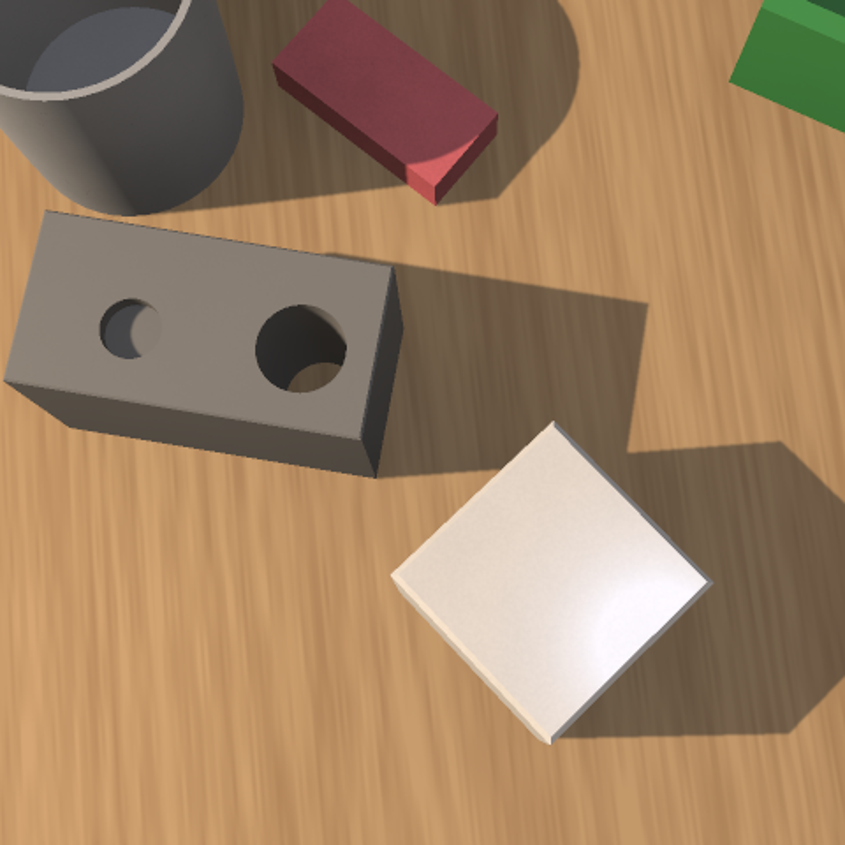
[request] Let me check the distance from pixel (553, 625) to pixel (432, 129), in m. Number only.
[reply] 0.13
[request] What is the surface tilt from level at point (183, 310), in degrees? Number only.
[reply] 0
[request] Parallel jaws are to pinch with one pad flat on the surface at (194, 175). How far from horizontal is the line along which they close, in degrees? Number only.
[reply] 2
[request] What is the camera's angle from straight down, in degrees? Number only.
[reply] 12
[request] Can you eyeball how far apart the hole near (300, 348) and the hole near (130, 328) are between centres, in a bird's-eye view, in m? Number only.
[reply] 0.03
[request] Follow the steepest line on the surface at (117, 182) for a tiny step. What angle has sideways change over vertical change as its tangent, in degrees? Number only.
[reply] 1
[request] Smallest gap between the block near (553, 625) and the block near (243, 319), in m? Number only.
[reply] 0.02
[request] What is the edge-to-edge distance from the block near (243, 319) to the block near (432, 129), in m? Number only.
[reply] 0.03
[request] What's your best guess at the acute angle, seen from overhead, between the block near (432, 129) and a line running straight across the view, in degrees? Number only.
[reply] 39
